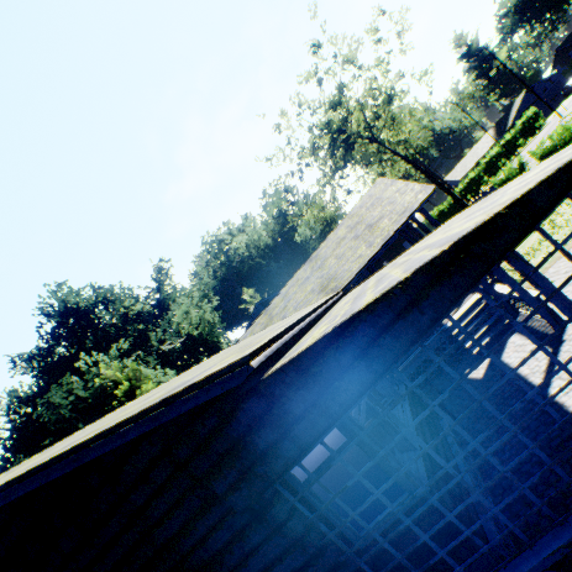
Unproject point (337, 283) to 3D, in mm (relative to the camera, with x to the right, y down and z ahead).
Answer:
(1845, -64, 13848)

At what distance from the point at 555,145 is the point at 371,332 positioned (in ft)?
84.7

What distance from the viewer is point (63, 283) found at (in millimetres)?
45837

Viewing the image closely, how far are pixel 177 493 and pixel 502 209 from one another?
435cm

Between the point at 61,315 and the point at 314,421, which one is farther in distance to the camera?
the point at 61,315

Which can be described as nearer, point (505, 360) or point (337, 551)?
point (337, 551)

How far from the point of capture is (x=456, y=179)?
2904 inches

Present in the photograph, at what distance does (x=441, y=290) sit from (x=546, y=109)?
8045cm

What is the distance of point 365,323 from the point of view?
3.31 metres

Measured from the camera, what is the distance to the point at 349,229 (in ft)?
55.6

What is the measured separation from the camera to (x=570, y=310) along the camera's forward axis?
691 cm

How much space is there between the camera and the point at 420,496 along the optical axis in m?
4.27

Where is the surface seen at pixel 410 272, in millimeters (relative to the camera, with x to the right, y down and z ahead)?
(1031, -108, 3219)

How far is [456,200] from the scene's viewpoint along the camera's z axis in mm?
42444

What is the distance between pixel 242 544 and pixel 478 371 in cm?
885

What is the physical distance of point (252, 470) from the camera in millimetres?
3609

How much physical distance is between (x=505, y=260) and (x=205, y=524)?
4.23m

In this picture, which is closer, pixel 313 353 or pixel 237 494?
pixel 313 353

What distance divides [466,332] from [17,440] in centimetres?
5391

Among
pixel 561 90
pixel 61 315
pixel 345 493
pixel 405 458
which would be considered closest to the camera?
pixel 405 458

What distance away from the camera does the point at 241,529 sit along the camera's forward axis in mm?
4212

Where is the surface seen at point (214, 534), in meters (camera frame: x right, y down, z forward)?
(-0.81, 2.82, 4.29)

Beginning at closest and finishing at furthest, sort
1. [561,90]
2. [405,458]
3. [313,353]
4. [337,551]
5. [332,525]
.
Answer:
[313,353] < [337,551] < [332,525] < [405,458] < [561,90]
